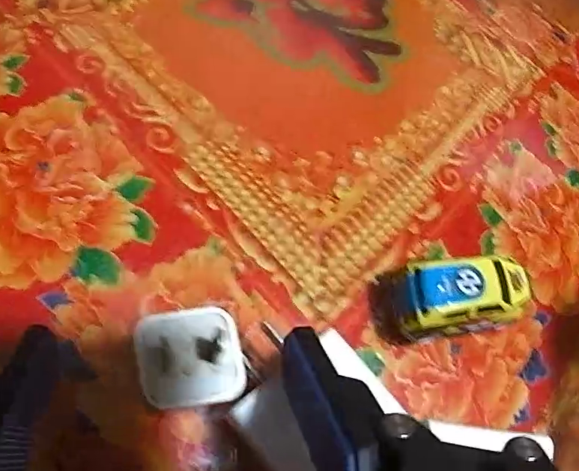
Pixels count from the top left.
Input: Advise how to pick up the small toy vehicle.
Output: Grip it gently by its sides.
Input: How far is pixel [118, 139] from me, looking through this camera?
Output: Approximately 18.6 cm
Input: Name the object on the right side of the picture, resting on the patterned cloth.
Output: a toy car
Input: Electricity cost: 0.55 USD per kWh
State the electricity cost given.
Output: The electricity cost is 0.55 USD per kWh.
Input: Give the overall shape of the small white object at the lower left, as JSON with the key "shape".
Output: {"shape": "rounded square"}
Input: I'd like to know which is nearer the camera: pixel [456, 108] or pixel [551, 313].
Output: Pixel [551, 313]
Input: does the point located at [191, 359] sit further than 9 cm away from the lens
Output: Yes
